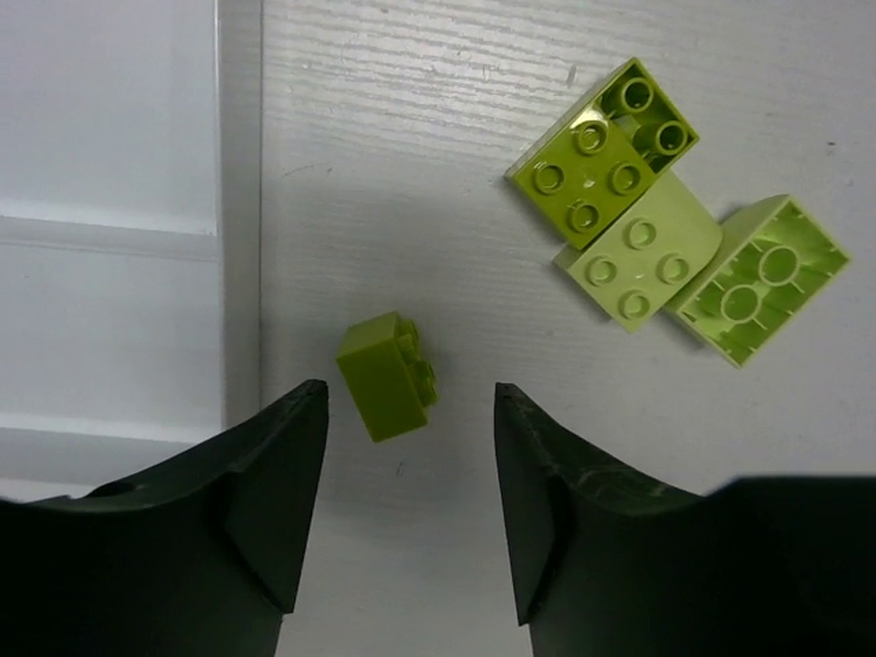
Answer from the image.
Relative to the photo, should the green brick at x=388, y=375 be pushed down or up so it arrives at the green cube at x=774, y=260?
up

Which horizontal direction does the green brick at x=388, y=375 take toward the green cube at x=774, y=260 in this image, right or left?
right

